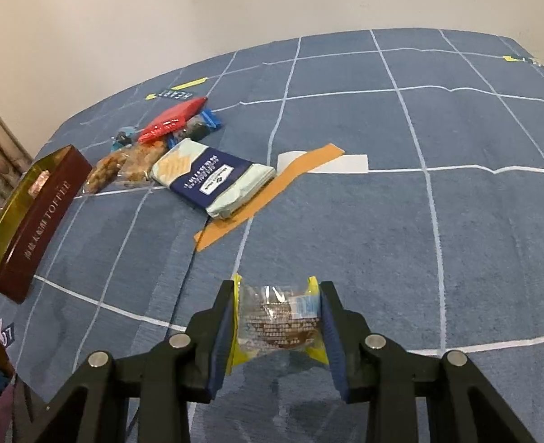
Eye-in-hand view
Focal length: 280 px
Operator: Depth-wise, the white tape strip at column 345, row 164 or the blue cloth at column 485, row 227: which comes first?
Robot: The blue cloth.
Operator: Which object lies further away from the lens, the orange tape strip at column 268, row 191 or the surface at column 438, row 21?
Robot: The surface at column 438, row 21.
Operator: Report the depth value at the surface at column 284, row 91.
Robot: Around 30.7 centimeters.
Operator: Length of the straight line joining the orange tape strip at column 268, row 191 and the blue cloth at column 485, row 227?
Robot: Around 15.9 centimeters.
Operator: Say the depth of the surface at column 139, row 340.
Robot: Around 16.4 centimeters.
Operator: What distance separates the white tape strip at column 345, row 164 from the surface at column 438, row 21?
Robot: Around 40.0 centimeters.
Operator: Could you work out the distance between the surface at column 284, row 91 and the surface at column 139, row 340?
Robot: Around 29.7 centimeters.
